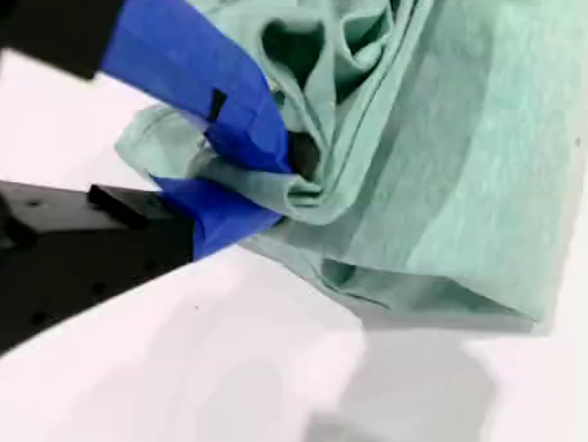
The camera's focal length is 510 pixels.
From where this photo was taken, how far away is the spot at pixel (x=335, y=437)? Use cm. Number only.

15.7

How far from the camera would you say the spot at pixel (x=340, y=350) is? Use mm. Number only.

157

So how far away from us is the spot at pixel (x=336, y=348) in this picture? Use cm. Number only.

15.8

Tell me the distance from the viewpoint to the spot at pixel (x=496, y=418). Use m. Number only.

0.126

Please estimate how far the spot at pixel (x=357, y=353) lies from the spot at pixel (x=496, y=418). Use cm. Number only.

4.3

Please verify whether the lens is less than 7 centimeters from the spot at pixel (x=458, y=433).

No

